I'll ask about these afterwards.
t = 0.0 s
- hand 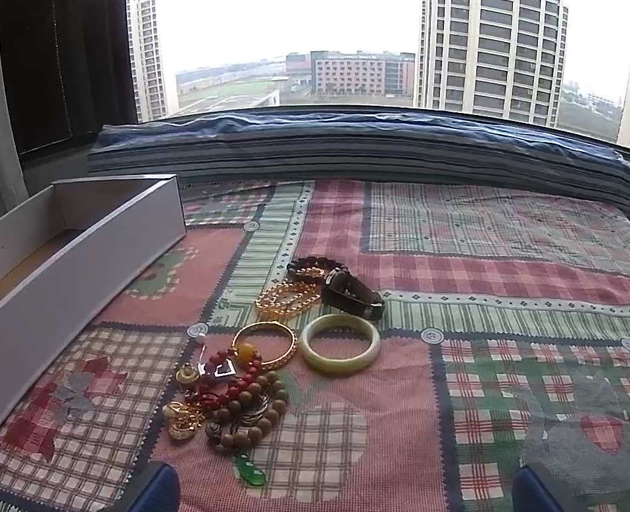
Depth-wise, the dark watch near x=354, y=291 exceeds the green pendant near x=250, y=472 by 17.7cm.
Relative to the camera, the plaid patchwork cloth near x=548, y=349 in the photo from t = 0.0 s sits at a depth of 36.5cm.
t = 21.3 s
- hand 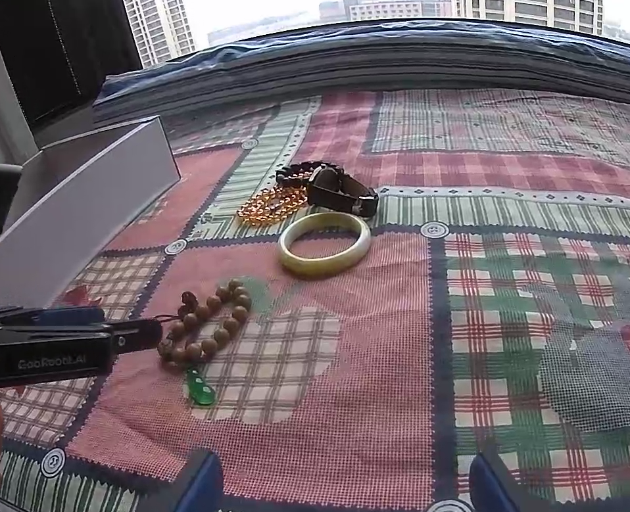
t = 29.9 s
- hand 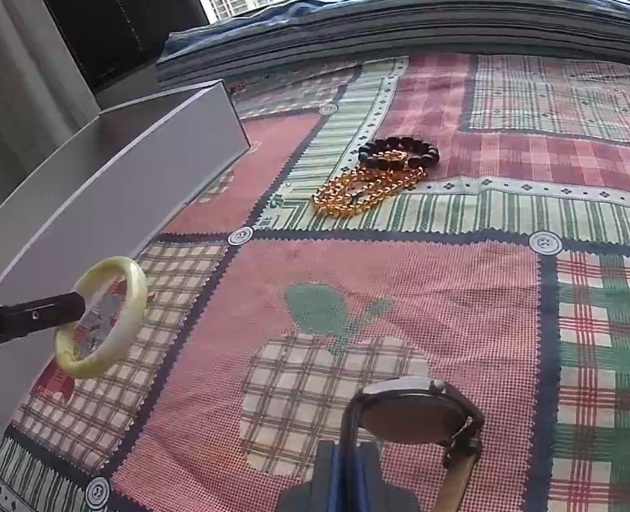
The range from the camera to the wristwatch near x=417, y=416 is 12.7cm.
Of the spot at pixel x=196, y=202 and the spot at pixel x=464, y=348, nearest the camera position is the spot at pixel x=464, y=348.
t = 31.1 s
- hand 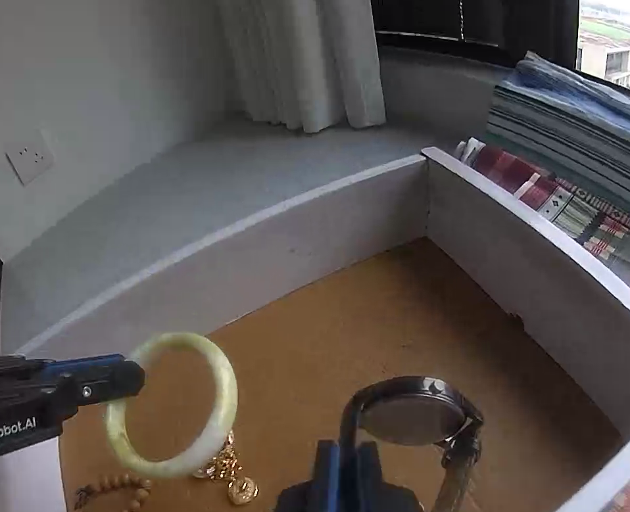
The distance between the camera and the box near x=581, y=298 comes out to 23.9cm.
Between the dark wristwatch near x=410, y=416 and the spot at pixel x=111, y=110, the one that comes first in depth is the dark wristwatch near x=410, y=416.
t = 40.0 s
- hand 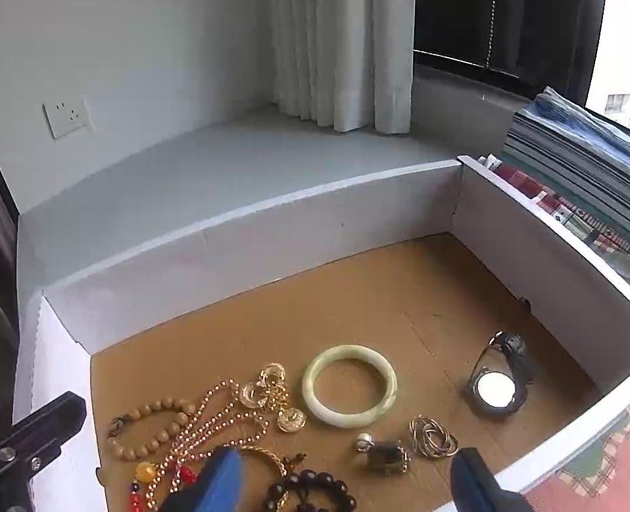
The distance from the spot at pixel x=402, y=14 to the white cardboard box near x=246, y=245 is 54.2cm.
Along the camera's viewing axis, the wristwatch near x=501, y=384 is 30.8cm out.
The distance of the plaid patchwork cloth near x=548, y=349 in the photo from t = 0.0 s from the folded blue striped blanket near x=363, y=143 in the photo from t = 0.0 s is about 51.4cm.
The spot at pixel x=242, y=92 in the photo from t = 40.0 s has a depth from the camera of 92.5cm.
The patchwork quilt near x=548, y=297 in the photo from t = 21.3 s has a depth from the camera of 25.0cm.
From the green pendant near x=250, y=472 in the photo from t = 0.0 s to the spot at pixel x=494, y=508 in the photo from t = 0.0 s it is 18.5cm.
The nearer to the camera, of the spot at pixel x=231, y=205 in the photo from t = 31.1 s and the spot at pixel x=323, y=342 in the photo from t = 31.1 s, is the spot at pixel x=323, y=342 in the photo from t = 31.1 s.
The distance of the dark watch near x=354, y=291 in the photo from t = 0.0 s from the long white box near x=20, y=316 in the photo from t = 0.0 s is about 36.6cm.
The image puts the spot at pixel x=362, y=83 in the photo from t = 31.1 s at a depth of 65.6cm.
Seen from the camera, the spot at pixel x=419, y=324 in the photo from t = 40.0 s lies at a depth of 37.7cm.
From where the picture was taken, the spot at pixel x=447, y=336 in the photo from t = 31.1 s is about 32.6cm away.
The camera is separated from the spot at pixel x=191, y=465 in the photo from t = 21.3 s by 9.5cm.
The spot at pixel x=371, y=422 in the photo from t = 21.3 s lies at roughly 20.5cm from the camera.
